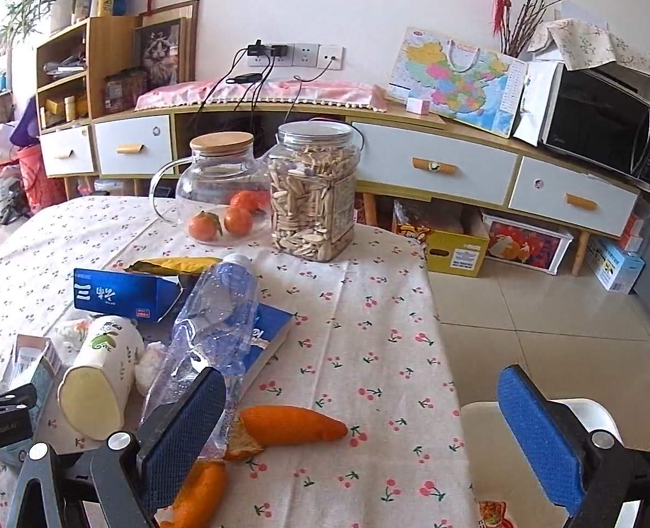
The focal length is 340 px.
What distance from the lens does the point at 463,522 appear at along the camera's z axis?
0.160 m

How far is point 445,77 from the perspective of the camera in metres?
0.904

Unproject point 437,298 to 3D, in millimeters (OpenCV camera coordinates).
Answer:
(296, 91, 849)

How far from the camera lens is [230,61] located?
3.430 ft

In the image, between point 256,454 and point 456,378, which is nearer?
point 256,454

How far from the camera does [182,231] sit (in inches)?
17.74

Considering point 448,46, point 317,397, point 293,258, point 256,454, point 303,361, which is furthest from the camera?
point 448,46

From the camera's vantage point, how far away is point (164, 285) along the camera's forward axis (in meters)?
0.265

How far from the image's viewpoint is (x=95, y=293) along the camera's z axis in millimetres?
261

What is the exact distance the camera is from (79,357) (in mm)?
177

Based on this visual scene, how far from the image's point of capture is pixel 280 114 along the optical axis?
3.131 ft

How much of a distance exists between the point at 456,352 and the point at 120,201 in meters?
0.758

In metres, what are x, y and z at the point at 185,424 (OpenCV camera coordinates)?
(-0.040, 0.044, 0.080)

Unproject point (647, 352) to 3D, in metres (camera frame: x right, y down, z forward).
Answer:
(0.990, 0.270, 0.650)

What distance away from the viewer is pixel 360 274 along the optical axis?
38.2 cm

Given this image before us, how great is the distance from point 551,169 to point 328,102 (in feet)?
2.186

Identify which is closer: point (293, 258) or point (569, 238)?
point (293, 258)

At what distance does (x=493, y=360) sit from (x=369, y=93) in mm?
767

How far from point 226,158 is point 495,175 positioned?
75.9cm

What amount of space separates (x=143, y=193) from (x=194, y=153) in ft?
2.942

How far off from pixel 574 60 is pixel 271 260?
2.816ft

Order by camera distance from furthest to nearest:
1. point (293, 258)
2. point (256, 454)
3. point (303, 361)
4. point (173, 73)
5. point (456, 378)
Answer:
point (173, 73) → point (456, 378) → point (293, 258) → point (303, 361) → point (256, 454)

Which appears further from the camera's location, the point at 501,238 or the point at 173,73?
the point at 173,73
